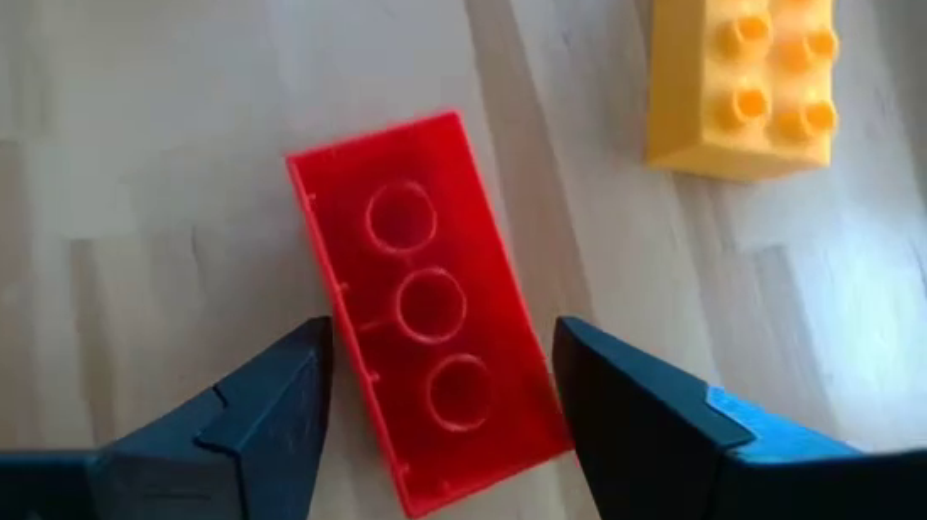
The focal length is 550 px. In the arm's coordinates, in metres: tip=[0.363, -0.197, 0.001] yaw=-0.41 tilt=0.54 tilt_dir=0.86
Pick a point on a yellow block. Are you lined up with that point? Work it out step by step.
Yellow block: at (740, 51)
Going straight down, the gripper lands at: (449, 339)
Error right in the image ≈ 0.059 m
Error up in the image ≈ 0.058 m
Image right, in the arm's axes = (cos(yaw), sin(yaw)) = (cos(-0.41), sin(-0.41)) = (0.917, -0.399)
Image up, in the arm's axes = (-sin(yaw), cos(yaw)) = (0.399, 0.917)
Move = error right * image right + error up * image up = 0.059 * (0.917, -0.399) + 0.058 * (0.399, 0.917) = (0.077, 0.030) m
New position = tip + move = (0.363, -0.197) + (0.077, 0.030) = (0.440, -0.167) m
Length of the move = sqrt(0.077^2 + 0.030^2) = 0.083 m
Lined up (within 0.02 m)? 0.083 >= 0.02, so no
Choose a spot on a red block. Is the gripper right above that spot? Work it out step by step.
Red block: at (428, 306)
Going straight down, the gripper lands at: (449, 339)
Error right in the image ≈ -0.008 m
Error up in the image ≈ 0.005 m
Image right, in the arm's axes = (cos(yaw), sin(yaw)) = (cos(-0.41), sin(-0.41)) = (0.917, -0.399)
Image up, in the arm's axes = (-sin(yaw), cos(yaw)) = (0.399, 0.917)
Move = error right * image right + error up * image up = -0.008 * (0.917, -0.399) + 0.005 * (0.399, 0.917) = (-0.005, 0.008) m
New position = tip + move = (0.363, -0.197) + (-0.005, 0.008) = (0.358, -0.189) m
Length of the move = sqrt((-0.005)^2 + 0.008^2) = 0.009 m
Lined up (within 0.02 m)? 0.009 < 0.02, so yes
